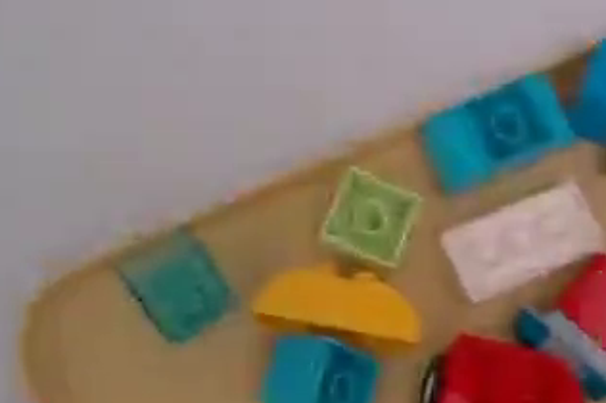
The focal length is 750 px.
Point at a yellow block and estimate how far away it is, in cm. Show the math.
Pixel: (338, 309)
Endpoints: (263, 287), (421, 319)
Apparent size = √((421 − 263)² + (319 − 287)²) = 161 px
Real size ≈ 6.2 cm
Depth = focal length × real size ÷ apparent size = 750 × 6.2 ÷ 161 = 28.9 cm
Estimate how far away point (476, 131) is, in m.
0.314
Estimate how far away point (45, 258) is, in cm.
31.5
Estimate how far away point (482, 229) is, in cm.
31.7
